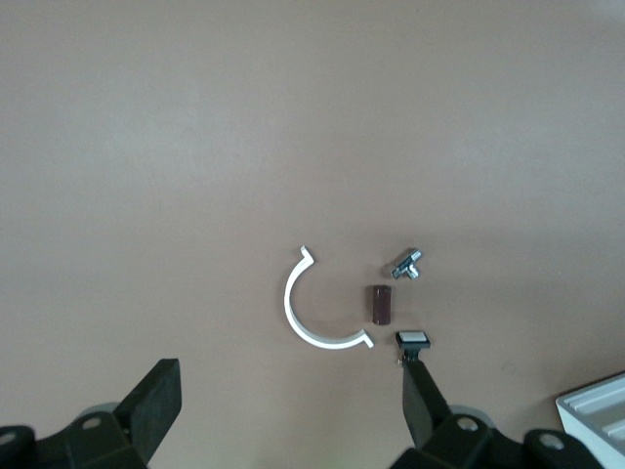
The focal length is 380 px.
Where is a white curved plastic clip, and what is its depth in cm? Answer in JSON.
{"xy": [333, 344], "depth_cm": 62.1}
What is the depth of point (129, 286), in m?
0.617
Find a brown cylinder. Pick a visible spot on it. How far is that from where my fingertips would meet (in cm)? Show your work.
Where the fingertips would meet: pixel (291, 381), depth ≈ 16.4 cm
Brown cylinder: pixel (381, 290), depth ≈ 60.8 cm
Ahead = object depth - fingertip depth = 60.8 - 16.4 = 44.4 cm
Right of the fingertips ≈ 11.6 cm
Down from the fingertips ≈ 2.1 cm
Total distance = √(ahead² + right² + down²) = √(44.4² + 11.6² + 2.1²) = 45.9 cm
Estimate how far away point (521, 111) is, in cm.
59.8
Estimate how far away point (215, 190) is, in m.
0.599
